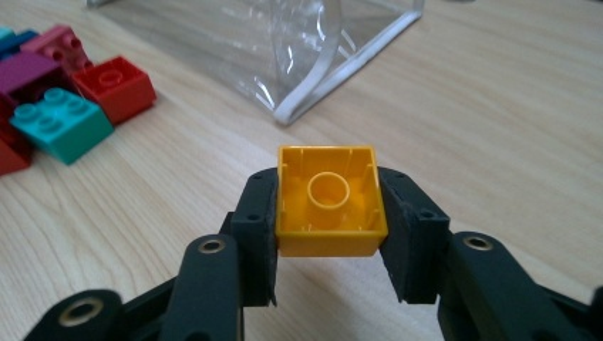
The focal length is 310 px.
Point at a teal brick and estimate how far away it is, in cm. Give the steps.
Location: (61, 124)
Edges: (38, 100), (91, 147)
Apparent size = sqrt((91 - 38)**2 + (147 - 100)**2) = 71 px
Real size ~ 3.7 cm
Distance from the camera = focal length * real size / apparent size = 310 * 3.7 / 71 = 16.2 cm
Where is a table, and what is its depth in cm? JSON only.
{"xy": [499, 107], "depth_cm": 20.7}
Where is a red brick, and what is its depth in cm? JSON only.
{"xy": [114, 85], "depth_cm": 17.9}
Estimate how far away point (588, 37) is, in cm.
27.2
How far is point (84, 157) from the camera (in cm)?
17.0
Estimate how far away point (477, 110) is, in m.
0.205
